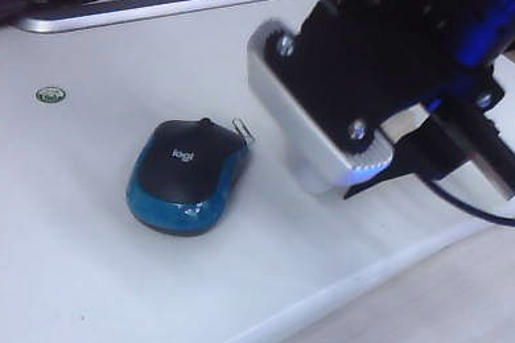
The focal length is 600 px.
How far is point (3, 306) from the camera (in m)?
0.295
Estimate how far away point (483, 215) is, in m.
0.390
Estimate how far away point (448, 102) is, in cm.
28.3
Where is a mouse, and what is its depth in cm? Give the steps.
Location: (190, 161)
Endpoints: (139, 154), (229, 195)
Span in the image = √((229 − 139)² + (195 − 154)²) = 99 px
Physical span ≈ 5.6 cm
Distance = focal length × physical span ÷ span in the image = 600 × 5.6 ÷ 99 = 33.9 cm
